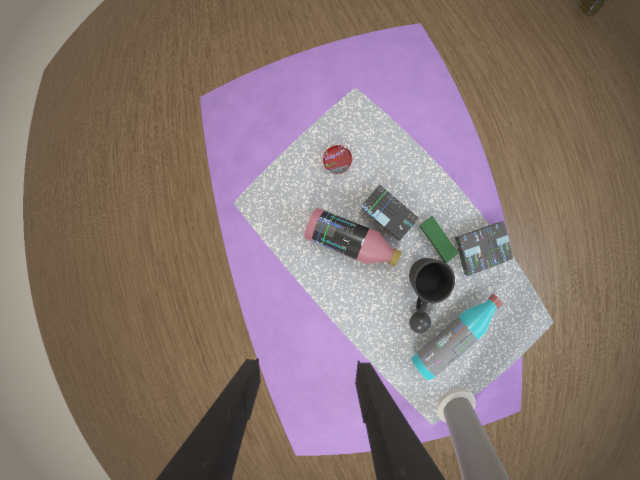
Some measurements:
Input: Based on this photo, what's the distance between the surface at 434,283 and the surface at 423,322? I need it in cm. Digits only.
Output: 7.8
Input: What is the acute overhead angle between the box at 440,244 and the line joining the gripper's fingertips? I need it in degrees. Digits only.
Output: 52
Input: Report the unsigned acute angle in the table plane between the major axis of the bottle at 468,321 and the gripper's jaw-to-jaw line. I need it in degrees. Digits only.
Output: 45
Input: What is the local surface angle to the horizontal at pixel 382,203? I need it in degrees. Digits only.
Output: 0
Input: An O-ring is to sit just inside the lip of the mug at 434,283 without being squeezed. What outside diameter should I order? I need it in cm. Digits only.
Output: 6.5
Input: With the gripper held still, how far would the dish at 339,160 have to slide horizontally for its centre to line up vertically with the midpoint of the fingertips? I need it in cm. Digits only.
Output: 20.7
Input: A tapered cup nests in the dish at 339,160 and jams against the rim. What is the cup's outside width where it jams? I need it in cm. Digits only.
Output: 5.6
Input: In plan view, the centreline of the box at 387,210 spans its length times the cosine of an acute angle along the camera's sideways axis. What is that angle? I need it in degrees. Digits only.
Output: 41
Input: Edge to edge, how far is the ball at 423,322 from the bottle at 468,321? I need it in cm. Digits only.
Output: 2.4
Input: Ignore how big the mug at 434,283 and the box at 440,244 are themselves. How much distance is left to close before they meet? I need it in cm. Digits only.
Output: 1.0
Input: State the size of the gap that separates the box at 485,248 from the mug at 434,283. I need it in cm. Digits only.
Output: 4.1
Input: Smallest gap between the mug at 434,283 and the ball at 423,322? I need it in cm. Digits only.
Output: 0.9
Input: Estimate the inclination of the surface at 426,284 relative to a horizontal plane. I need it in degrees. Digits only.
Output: 1
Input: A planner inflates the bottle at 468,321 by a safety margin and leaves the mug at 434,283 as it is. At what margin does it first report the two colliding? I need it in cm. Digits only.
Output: 6.6
